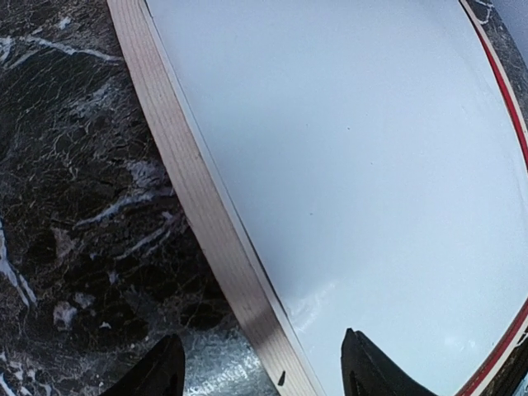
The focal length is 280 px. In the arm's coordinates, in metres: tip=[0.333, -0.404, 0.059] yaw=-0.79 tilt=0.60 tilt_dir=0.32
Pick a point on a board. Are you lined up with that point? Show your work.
Board: pixel (294, 315)
Spot straight below the gripper: (249, 330)
Error right in the picture ≈ 0.028 m
Error up in the picture ≈ -0.001 m
Picture right, in the arm's axes = (cos(yaw), sin(yaw)) = (cos(-0.79), sin(-0.79)) = (0.704, -0.710)
Picture up, in the arm's axes = (-sin(yaw), cos(yaw)) = (0.710, 0.704)
Move = error right × picture right + error up × picture up = 0.028 × (0.704, -0.710) + (-0.001) × (0.710, 0.704) = (0.019, -0.021) m
Goal = tip + move = (0.333, -0.404) + (0.019, -0.021) = (0.352, -0.425) m
Distance to move = √(0.019² + (-0.021)²) = 0.028 m
Lined up (within 0.02 m)? 0.028 ≥ 0.02, so no
